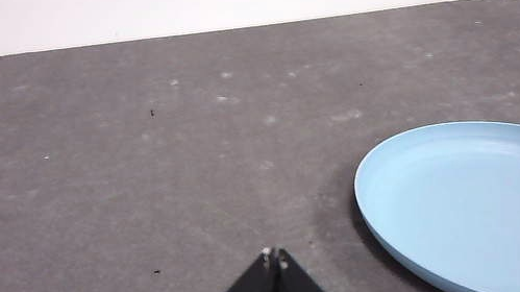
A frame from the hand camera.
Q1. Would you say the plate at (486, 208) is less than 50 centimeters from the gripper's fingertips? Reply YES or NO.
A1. YES

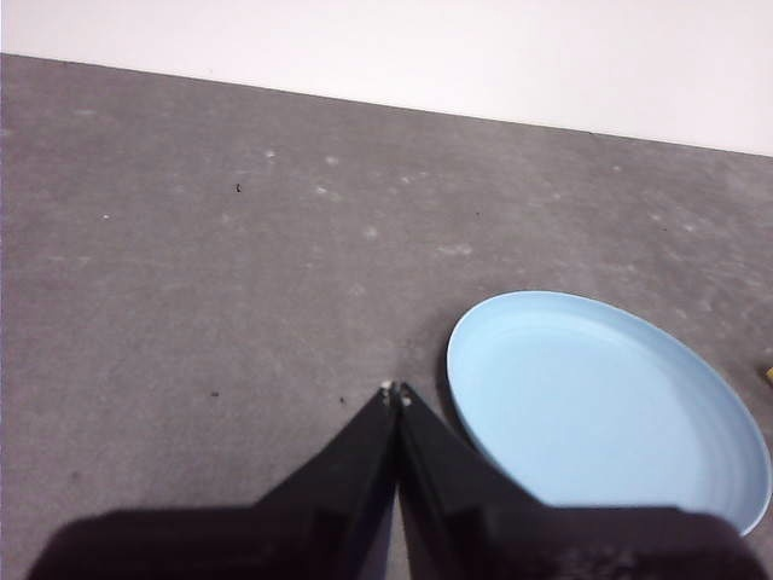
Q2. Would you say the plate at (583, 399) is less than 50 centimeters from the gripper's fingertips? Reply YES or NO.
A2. YES

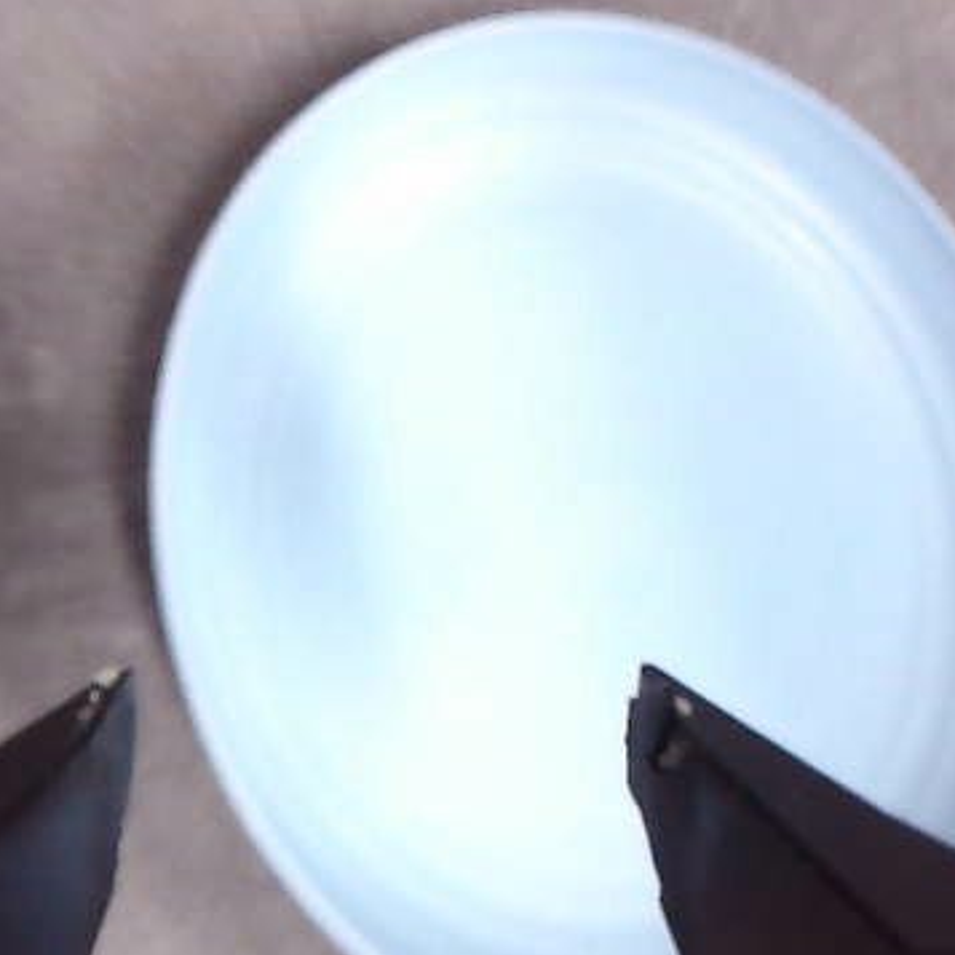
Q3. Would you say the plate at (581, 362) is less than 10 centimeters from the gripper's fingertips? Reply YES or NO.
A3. NO

